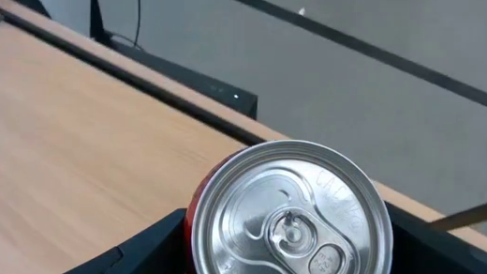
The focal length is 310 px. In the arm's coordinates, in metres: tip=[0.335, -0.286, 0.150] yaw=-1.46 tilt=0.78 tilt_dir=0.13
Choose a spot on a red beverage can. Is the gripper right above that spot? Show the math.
Red beverage can: at (287, 231)
Spot straight below the gripper: (286, 219)
Error right in the picture ≈ -0.001 m
Error up in the picture ≈ -0.009 m
Picture right, in the arm's axes = (cos(yaw), sin(yaw)) = (cos(-1.46), sin(-1.46)) = (0.111, -0.994)
Picture up, in the arm's axes = (-sin(yaw), cos(yaw)) = (0.994, 0.111)
Move = error right × picture right + error up × picture up = -0.001 × (0.111, -0.994) + (-0.009) × (0.994, 0.111) = (-0.009, 0.000) m
Goal = tip + move = (0.335, -0.286) + (-0.009, 0.000) = (0.326, -0.286) m
Length of the move = √((-0.009)² + 0.000²) = 0.009 m
Lined up (within 0.02 m)? 0.009 < 0.02, so yes
